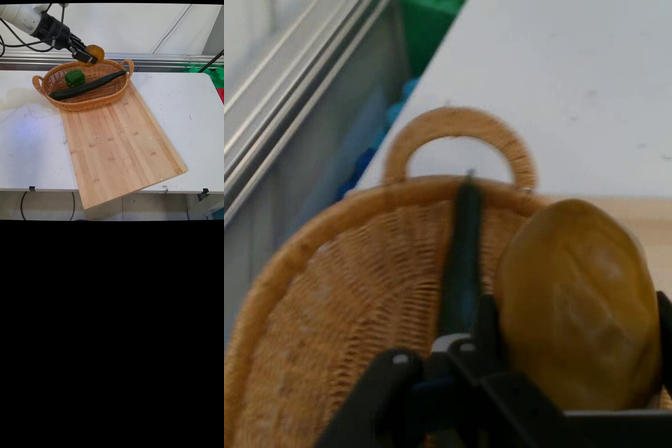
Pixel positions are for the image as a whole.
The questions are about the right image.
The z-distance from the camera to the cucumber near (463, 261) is 365 mm.
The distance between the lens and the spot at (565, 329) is 143 mm.
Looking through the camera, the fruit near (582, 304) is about 144 mm away.
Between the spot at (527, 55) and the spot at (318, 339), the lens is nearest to the spot at (318, 339).
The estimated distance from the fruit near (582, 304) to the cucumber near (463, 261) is 222 mm.
